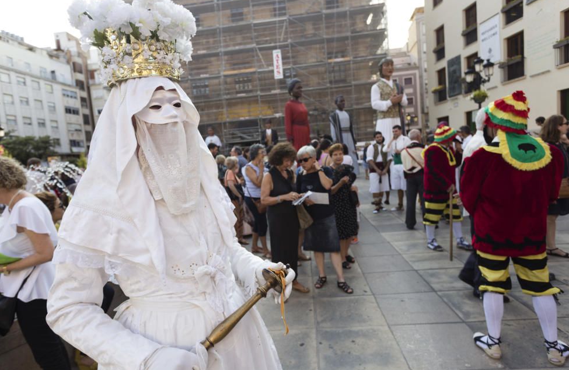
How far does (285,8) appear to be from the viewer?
2403 centimetres

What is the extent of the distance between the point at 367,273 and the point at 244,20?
25.2m

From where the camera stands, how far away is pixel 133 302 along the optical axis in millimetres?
1538

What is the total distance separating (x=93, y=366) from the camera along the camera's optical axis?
3032 mm

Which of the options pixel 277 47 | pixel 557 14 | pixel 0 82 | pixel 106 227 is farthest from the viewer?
pixel 0 82

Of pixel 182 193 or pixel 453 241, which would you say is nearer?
pixel 182 193

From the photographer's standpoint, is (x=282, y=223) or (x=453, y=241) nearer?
(x=282, y=223)

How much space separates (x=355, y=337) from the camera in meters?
3.29

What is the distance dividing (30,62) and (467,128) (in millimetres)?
53112

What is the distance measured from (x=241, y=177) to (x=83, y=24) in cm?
661

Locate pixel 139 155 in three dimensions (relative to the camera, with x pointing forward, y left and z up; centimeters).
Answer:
(155, 67, 14)

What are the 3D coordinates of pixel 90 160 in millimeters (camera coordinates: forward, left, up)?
(1484, 860, 110)

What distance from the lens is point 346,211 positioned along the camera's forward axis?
4900mm

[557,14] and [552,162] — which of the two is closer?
[552,162]

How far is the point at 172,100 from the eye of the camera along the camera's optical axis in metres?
1.55

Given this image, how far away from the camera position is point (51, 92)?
4615cm

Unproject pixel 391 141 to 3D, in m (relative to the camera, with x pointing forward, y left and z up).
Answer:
(8.27, -2.63, 1.07)

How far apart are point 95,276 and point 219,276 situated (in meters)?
0.51

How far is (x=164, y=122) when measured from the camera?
1.49 m

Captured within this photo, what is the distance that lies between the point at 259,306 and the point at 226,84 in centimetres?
2303

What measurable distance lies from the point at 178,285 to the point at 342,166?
3.67 m

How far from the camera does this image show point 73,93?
1991 inches

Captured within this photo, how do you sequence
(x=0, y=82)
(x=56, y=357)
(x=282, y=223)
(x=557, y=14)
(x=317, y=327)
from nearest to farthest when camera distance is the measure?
1. (x=56, y=357)
2. (x=317, y=327)
3. (x=282, y=223)
4. (x=557, y=14)
5. (x=0, y=82)
